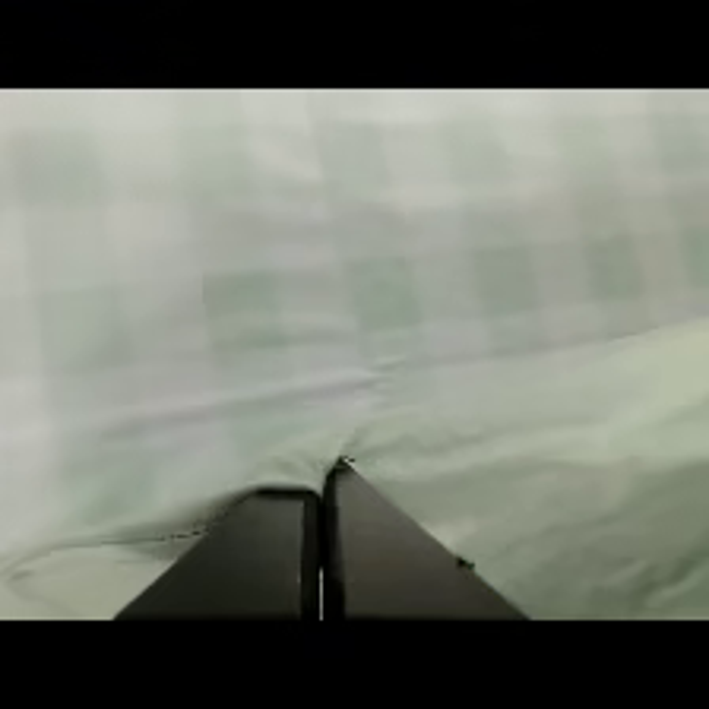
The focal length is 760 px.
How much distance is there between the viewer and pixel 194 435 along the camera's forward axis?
35.1cm

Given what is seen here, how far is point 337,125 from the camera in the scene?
0.41 m

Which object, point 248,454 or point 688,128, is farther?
point 688,128

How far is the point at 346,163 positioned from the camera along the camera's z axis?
40.4 centimetres

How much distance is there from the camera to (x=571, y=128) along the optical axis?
45.8 cm

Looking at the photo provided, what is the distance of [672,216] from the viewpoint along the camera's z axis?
1.560 ft

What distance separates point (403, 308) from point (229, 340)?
0.10 metres

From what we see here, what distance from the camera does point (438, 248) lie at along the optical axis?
41.3cm

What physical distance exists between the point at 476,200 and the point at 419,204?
36mm

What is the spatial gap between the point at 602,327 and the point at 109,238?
0.28 meters

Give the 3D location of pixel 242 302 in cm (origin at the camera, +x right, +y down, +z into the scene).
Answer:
(-4.3, -3.1, 37.0)

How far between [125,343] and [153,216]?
0.06m

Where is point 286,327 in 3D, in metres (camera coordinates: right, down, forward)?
(-0.022, -0.019, 0.376)

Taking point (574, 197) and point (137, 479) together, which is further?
point (574, 197)

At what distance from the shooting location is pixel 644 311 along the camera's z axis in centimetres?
45.6

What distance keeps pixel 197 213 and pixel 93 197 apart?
0.160 feet

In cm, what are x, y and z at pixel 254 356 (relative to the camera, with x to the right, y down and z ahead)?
(-3.7, -0.5, 36.8)

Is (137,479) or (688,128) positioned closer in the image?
(137,479)

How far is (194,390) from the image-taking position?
35.5 centimetres

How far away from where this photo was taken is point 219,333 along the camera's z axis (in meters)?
0.36

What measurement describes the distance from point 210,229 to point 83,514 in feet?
0.48
